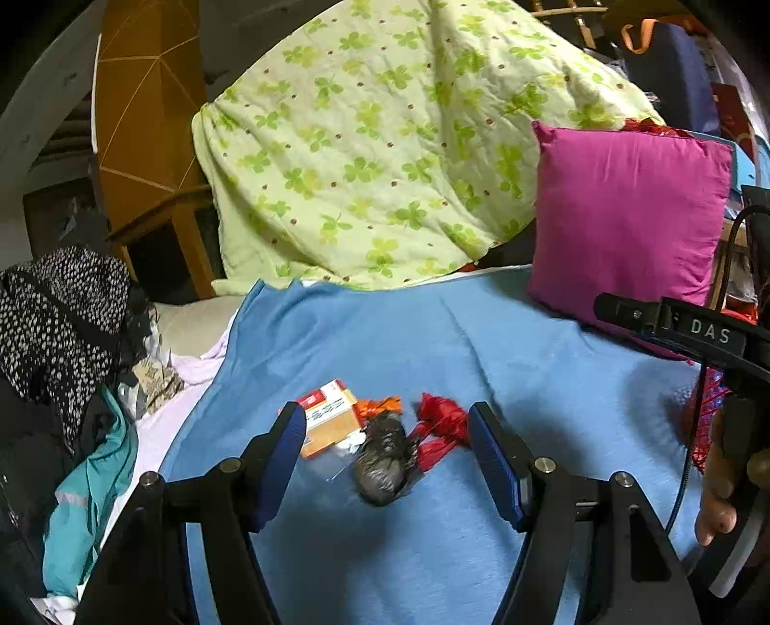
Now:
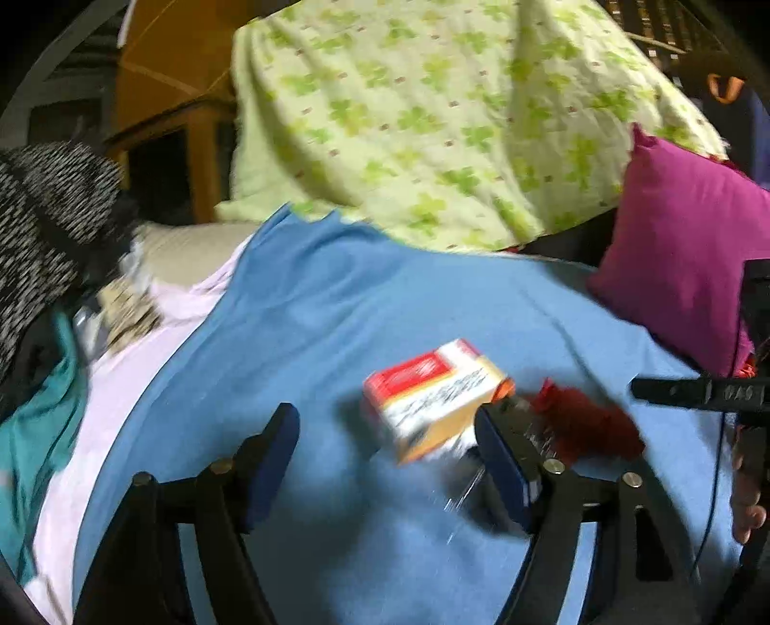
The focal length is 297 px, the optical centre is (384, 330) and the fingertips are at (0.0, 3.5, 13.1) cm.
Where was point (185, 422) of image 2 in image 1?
[203, 451]
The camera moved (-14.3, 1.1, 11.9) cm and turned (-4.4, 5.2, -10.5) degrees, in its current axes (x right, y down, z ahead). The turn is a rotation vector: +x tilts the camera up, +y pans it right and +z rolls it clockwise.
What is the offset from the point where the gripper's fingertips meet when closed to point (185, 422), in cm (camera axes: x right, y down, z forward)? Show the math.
Same point in image 1: (203, 451)
Lens distortion: too large to triangulate
Depth by eye ≈ 22.7 cm
Right of the camera ≈ -19.1 cm
Down from the camera ≈ 8.9 cm
Offset = (right, down, depth) − fingertips = (-19.1, 8.9, 22.7) − (0.0, 3.5, 13.1) = (-19.1, 5.4, 9.6) cm
Between the fingers? no
